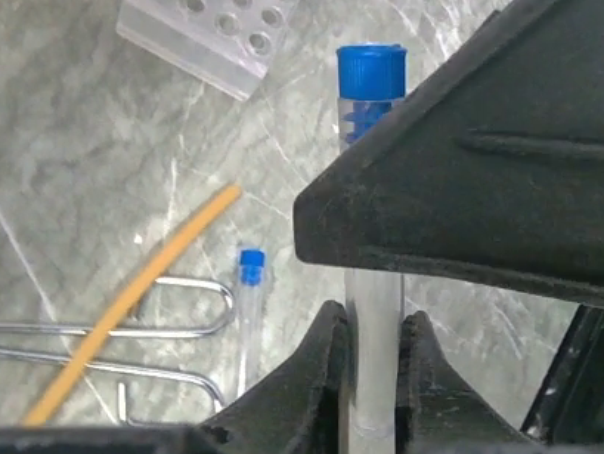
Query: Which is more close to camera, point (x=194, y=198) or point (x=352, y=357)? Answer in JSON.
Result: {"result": "point (x=352, y=357)"}
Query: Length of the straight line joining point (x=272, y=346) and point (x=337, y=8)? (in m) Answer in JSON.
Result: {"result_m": 0.218}
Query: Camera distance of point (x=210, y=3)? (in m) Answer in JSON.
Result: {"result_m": 0.343}
